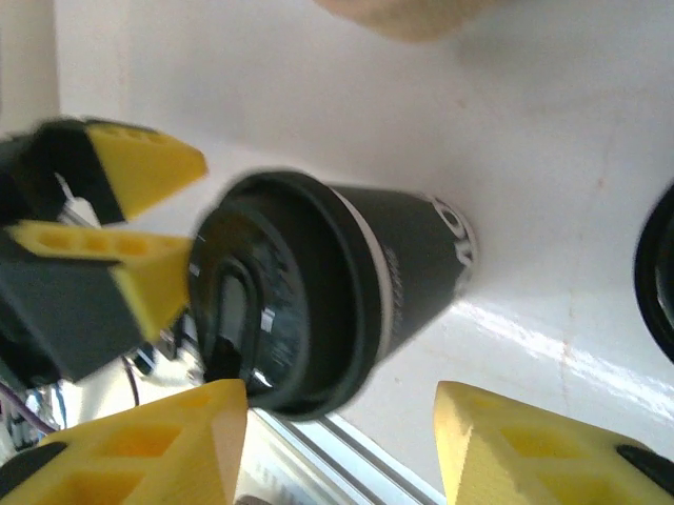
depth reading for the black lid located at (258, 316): 0.128 metres
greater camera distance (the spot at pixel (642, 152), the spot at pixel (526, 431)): the spot at pixel (642, 152)
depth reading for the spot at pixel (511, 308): 0.201 metres
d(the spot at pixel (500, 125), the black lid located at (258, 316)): 0.142 metres
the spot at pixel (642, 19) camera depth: 0.153 metres
